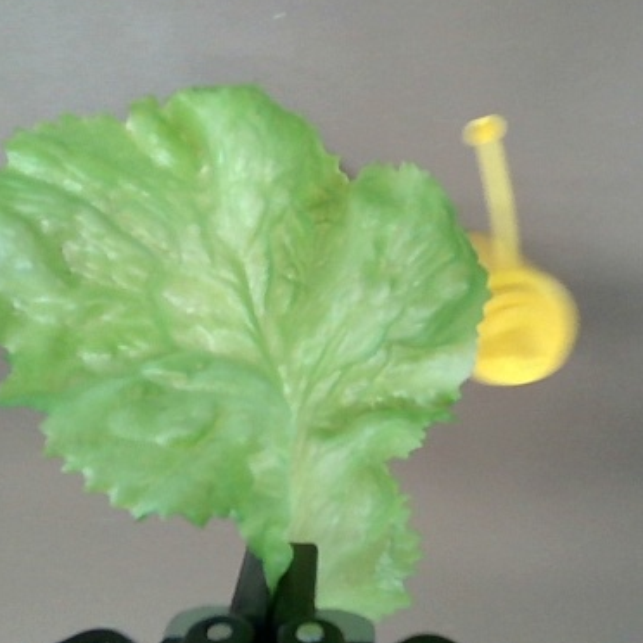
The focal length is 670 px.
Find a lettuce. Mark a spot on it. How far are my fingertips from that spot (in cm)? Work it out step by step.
Where the fingertips would meet: pixel (285, 583), depth ≈ 16.4 cm
Lettuce: pixel (234, 324), depth ≈ 14.5 cm
Forward = object depth − fingertip depth = 14.5 − 16.4 = -1.9 cm
Right of the fingertips ≈ -1.0 cm
Down from the fingertips ≈ -6.3 cm
Distance = √(forward² + right² + down²) = √((-1.9)² + (-1.0)² + (-6.3)²) = 6.7 cm
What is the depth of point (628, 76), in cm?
36.6
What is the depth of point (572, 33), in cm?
36.3
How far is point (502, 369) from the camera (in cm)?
26.0
